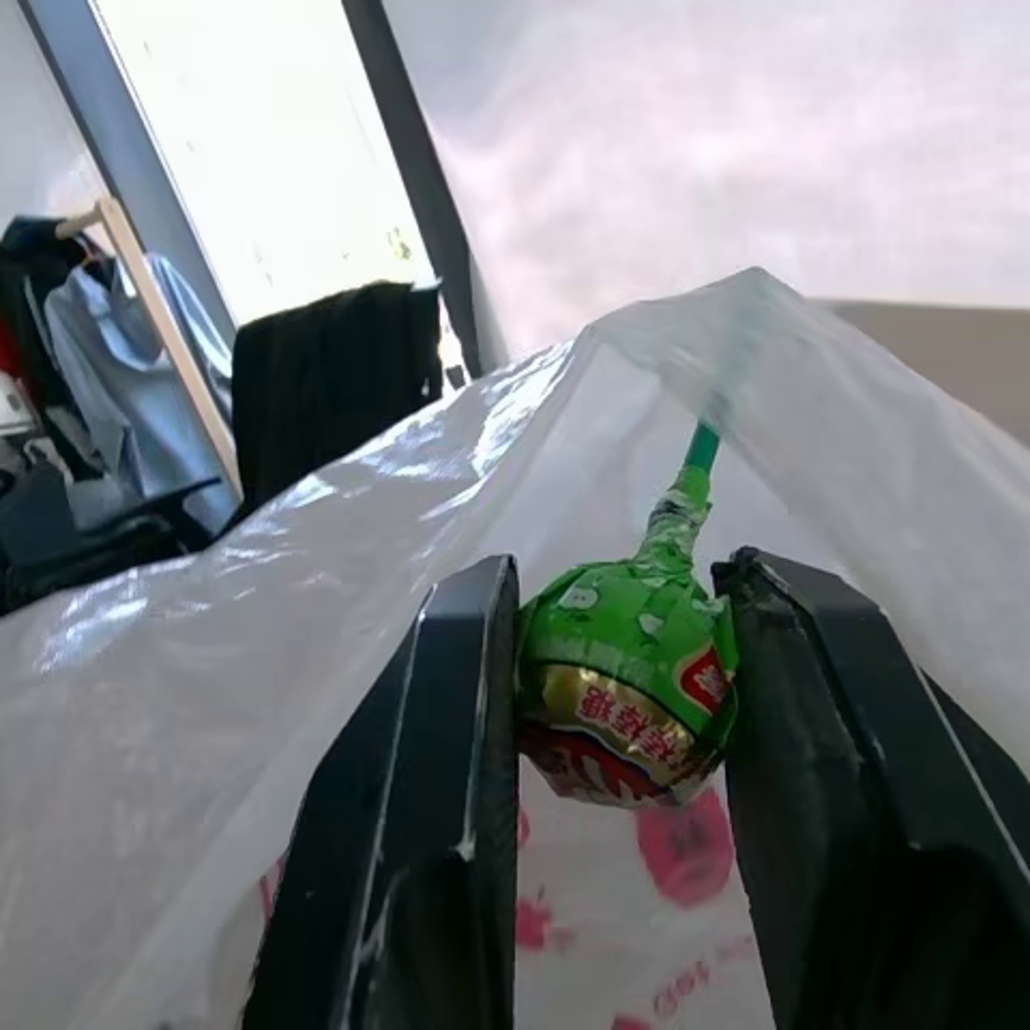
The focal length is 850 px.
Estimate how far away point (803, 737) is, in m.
0.07
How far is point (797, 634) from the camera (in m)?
0.07
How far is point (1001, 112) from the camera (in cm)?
64.0
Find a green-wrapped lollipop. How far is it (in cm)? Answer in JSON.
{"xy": [627, 687], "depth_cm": 7.9}
